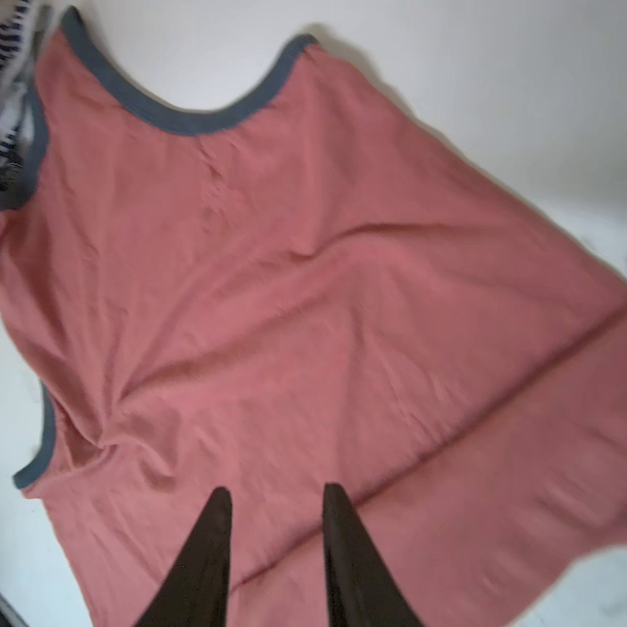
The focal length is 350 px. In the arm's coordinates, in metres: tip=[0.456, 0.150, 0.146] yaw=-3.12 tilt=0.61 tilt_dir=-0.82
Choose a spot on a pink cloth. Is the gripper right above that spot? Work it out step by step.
Pink cloth: at (289, 310)
Going straight down, the gripper lands at: (270, 505)
Gap right in the picture: about -0.049 m (measured parallel to the ground, though from here the point appears right of the landing spot)
Gap up in the picture: about 0.045 m
Picture right, in the arm's axes = (cos(yaw), sin(yaw)) = (cos(-3.12), sin(-3.12)) = (-1.000, -0.022)
Picture up, in the arm's axes = (-sin(yaw), cos(yaw)) = (0.022, -1.000)
Move = gap right * picture right + gap up * picture up = -0.049 * (-1.000, -0.022) + 0.045 * (0.022, -1.000) = (0.050, -0.044) m
Goal = tip + move = (0.456, 0.150) + (0.050, -0.044) = (0.506, 0.106) m
Length of the move = sqrt(0.050^2 + (-0.044)^2) = 0.067 m
Lined up (within 0.02 m)? 0.067 >= 0.02, so no
